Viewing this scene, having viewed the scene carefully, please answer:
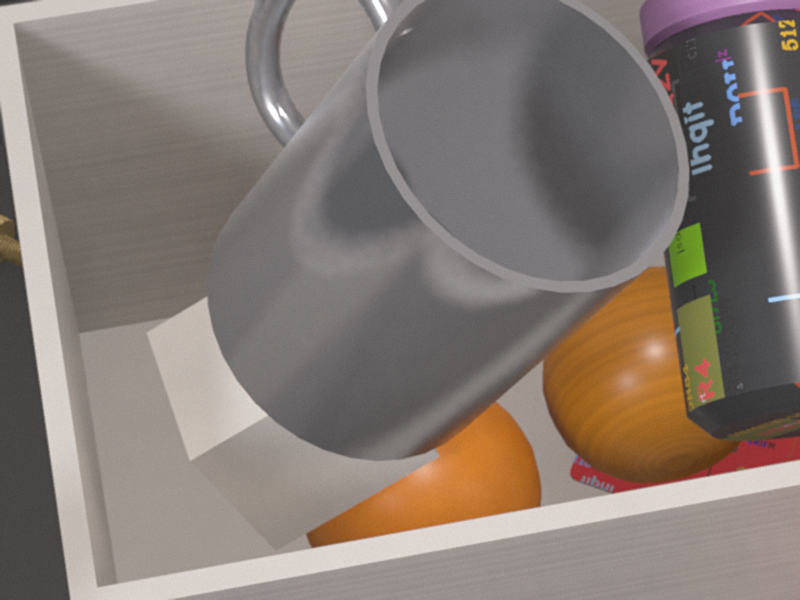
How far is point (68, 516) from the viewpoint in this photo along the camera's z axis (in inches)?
24.75

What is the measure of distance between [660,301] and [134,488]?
0.614 ft

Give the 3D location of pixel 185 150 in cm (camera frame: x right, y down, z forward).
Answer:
(-6.8, -4.7, 78.4)

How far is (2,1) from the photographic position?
6.995 feet

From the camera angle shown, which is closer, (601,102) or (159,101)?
(601,102)

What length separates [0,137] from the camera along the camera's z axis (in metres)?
2.051

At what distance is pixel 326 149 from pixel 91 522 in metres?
0.123

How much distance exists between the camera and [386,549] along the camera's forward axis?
62.3cm

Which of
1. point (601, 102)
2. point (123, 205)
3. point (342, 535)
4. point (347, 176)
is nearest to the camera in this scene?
point (347, 176)

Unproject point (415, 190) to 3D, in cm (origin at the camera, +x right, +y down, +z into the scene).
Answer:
(0.4, -3.2, 71.7)

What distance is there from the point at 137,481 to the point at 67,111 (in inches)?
5.41

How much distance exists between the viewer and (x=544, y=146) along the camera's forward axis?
67.7 centimetres

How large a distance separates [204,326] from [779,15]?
0.191 m

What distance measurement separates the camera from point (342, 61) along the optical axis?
76.3 centimetres

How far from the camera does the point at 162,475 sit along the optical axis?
32.54 inches

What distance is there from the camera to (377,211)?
59.7cm

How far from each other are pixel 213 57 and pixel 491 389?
0.524 feet

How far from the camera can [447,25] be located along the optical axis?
0.643 metres

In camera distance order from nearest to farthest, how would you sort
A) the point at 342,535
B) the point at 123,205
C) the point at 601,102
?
the point at 601,102, the point at 342,535, the point at 123,205

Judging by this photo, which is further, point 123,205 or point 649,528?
point 123,205

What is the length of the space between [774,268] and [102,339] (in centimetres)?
28.8

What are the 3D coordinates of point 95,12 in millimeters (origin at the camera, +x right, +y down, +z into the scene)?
(-89, -84, 722)

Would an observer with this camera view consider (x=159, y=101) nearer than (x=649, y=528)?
No
